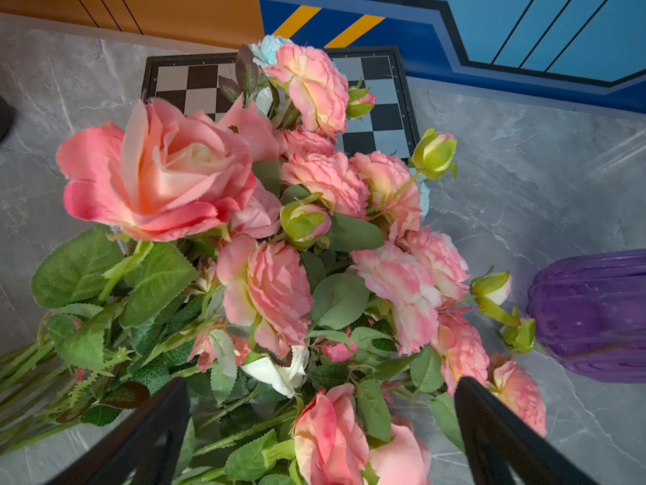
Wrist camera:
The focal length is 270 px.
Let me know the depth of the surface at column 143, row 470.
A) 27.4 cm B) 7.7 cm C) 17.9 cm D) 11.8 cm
B
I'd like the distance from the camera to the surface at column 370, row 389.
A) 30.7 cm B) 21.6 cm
B
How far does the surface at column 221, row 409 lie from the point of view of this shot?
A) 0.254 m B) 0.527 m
A
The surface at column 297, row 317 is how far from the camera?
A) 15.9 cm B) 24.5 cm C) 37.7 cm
A
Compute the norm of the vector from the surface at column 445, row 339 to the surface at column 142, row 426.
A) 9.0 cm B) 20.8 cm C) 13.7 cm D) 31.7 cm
B
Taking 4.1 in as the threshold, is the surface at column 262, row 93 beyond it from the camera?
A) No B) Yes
B
